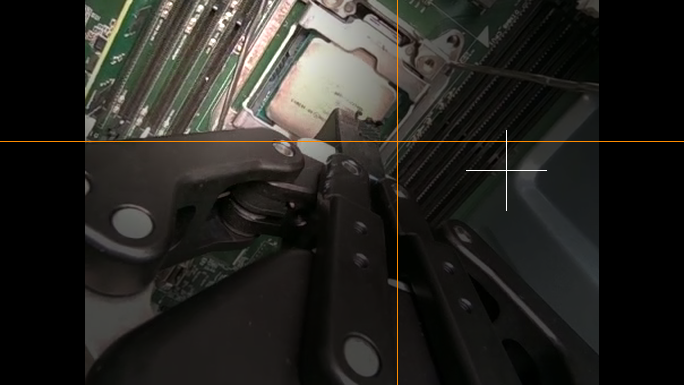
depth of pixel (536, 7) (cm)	17.2
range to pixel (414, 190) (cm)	21.1
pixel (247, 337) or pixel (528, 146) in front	pixel (247, 337)
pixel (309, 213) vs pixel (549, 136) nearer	pixel (309, 213)
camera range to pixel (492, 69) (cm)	15.6
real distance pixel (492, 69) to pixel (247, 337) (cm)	12.8
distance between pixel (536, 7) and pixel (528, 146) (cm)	6.3
